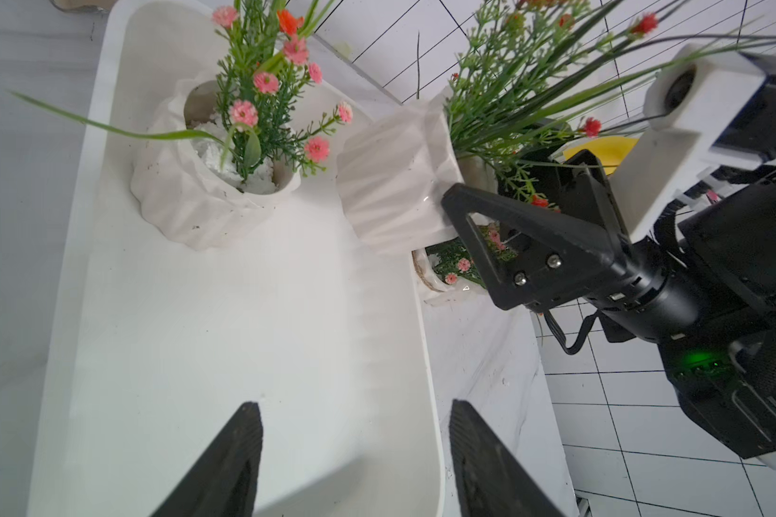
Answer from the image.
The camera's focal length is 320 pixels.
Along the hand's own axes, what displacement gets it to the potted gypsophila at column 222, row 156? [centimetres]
7.5 centimetres left; 4.2 centimetres up; 12.6 centimetres forward
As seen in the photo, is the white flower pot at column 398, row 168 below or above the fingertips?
above
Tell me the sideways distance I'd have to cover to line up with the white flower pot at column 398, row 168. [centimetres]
2.9 centimetres right
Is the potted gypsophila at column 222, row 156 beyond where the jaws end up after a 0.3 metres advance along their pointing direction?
no
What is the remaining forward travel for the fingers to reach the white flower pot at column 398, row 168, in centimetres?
11.8 centimetres
